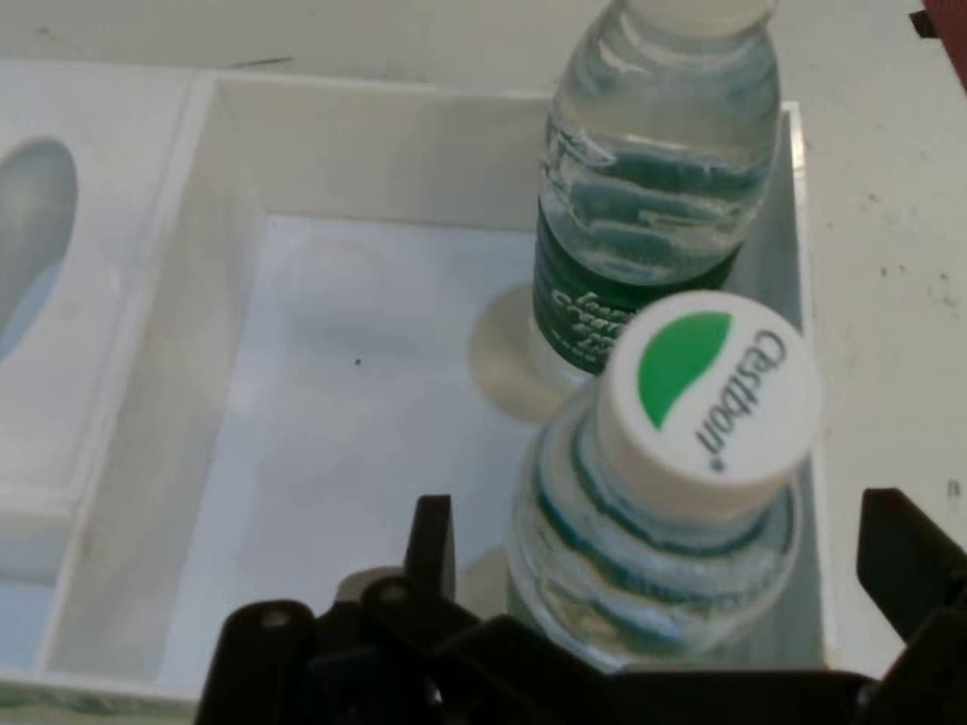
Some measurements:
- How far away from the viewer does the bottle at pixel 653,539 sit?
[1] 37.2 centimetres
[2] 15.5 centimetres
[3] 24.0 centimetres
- [2]
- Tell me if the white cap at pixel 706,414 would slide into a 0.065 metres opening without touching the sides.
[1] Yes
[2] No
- [1]
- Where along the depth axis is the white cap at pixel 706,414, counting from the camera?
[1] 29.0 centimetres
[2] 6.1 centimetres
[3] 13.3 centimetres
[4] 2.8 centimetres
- [3]
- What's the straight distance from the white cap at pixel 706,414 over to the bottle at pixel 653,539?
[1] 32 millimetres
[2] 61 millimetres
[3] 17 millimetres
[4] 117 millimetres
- [1]
